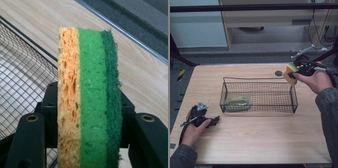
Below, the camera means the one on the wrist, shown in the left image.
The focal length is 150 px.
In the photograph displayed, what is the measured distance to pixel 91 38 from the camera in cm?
7.5

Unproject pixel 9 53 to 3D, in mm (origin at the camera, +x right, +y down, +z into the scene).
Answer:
(-167, -68, 325)

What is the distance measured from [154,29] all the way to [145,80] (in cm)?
119.4

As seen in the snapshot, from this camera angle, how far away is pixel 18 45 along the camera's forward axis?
1.102 ft

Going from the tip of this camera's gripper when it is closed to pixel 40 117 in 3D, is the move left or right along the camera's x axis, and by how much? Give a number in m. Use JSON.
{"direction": "left", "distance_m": 0.018}

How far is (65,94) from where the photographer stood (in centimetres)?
6.6

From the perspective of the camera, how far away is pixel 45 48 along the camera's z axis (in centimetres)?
34.9

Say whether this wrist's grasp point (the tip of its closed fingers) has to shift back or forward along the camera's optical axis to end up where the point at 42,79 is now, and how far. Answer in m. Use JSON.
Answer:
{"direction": "forward", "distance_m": 0.207}

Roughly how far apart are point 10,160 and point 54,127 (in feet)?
0.103

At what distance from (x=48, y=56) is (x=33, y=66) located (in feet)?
0.136

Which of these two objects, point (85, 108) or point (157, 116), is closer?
point (85, 108)

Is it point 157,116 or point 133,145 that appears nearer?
point 133,145

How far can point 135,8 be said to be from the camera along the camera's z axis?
143.1 cm

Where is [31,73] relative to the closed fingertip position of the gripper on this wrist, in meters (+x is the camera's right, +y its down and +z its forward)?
(-0.111, -0.030, 0.206)

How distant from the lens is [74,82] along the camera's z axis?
0.067 metres

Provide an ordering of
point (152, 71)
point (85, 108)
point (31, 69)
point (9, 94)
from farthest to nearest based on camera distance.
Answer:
1. point (152, 71)
2. point (31, 69)
3. point (9, 94)
4. point (85, 108)

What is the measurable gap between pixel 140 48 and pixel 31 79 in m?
0.286

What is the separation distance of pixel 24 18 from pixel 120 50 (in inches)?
9.99

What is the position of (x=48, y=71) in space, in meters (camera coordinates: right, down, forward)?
(-0.078, -0.027, 0.329)

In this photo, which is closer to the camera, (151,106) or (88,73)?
(88,73)

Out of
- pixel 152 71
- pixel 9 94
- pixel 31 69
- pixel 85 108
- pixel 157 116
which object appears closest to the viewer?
pixel 85 108

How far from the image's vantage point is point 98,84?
67 millimetres

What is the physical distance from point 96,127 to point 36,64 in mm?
294

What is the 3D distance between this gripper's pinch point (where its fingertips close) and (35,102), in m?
0.212

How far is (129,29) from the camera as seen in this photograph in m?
1.326

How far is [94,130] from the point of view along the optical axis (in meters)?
0.063

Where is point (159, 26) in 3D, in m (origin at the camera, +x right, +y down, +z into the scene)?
(0.663, -0.509, 1.405)
